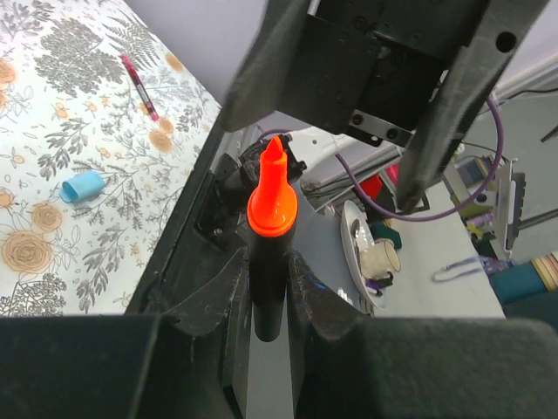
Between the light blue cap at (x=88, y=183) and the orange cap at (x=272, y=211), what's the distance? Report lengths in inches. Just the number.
12.8

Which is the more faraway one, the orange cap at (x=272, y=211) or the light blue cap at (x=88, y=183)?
light blue cap

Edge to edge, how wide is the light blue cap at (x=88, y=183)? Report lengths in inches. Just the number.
1.0

